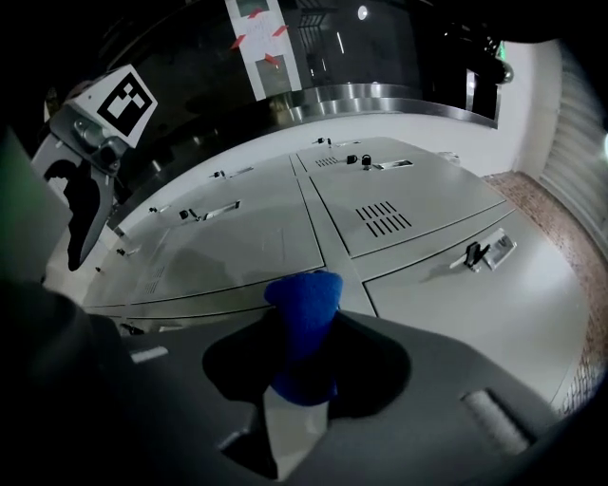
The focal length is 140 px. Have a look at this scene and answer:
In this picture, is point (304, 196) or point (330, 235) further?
point (304, 196)

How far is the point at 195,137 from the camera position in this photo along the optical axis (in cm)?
46.5

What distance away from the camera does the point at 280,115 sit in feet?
1.57

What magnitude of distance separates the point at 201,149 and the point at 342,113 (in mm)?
640

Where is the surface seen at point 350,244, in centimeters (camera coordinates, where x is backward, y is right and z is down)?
(-17.3, 5.6, 0.7)

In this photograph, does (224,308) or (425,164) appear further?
(425,164)

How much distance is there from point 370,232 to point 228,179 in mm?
551

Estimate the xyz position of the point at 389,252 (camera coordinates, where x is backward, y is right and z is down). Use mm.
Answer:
(-153, 97, 16)

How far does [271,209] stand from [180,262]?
206 mm

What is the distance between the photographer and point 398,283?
12.6 cm

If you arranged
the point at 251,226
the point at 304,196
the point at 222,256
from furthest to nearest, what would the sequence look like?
the point at 304,196
the point at 251,226
the point at 222,256

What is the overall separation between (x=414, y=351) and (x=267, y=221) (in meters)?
0.24

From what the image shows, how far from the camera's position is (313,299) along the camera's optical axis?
3.22 inches

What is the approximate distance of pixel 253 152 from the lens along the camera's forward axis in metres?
0.55

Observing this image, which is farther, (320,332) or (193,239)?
(193,239)

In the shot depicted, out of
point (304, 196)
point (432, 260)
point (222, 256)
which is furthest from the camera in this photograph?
point (304, 196)

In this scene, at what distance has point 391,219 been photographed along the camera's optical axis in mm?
185

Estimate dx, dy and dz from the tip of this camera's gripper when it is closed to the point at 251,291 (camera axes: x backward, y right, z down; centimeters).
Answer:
(-4.9, -5.6, 0.9)

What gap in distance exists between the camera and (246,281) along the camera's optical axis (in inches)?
6.59

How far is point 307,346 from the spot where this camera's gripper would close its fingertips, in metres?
0.04

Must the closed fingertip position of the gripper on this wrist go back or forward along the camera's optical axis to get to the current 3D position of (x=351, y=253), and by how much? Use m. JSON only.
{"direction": "forward", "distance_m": 0.057}

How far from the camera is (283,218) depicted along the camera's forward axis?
238 millimetres

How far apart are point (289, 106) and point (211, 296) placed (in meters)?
0.69

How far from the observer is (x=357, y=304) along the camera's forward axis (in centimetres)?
12.4

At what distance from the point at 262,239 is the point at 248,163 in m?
0.52

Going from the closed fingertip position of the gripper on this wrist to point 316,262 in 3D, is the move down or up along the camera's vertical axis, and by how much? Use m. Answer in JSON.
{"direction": "up", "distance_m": 0.025}

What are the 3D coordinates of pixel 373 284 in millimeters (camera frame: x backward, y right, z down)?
(-133, 69, 46)
